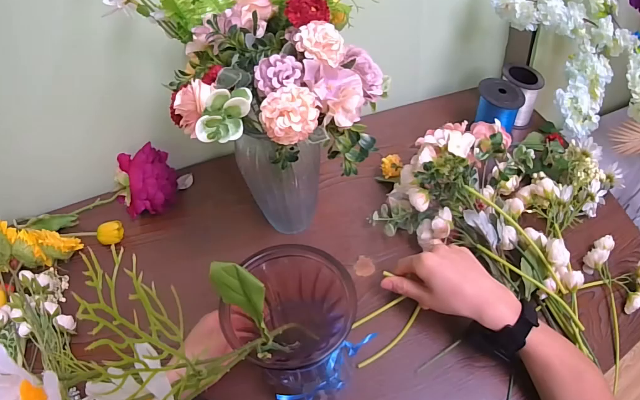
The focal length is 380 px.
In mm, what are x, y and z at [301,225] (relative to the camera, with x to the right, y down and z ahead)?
(-25, 35, 529)

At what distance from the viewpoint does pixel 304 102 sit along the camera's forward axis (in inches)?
10.71

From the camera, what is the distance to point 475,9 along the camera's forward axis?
0.646 m

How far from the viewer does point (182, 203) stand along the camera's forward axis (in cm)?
61.5

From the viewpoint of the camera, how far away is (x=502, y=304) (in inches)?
14.53

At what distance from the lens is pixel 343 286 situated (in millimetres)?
278

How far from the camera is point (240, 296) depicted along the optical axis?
233 mm

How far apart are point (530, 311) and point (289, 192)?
31.9 cm

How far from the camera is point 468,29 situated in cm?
67.7

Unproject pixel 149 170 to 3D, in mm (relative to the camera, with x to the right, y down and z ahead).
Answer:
(-272, -46, 568)

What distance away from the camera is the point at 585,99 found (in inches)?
21.66

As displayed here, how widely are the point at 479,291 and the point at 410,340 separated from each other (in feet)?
0.350

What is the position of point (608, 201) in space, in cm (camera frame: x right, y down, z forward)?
(52.6, 1.3, 54.0)

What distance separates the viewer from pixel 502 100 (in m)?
0.584
